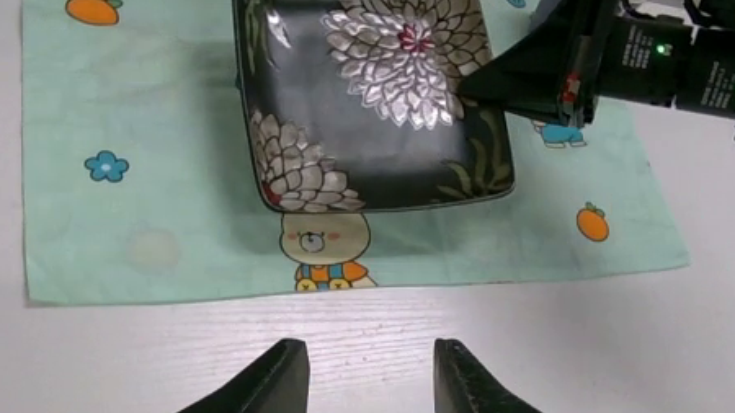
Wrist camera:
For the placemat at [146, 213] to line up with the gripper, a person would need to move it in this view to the right.
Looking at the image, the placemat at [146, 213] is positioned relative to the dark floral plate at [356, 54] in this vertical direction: down.
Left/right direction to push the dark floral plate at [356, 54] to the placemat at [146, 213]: left.
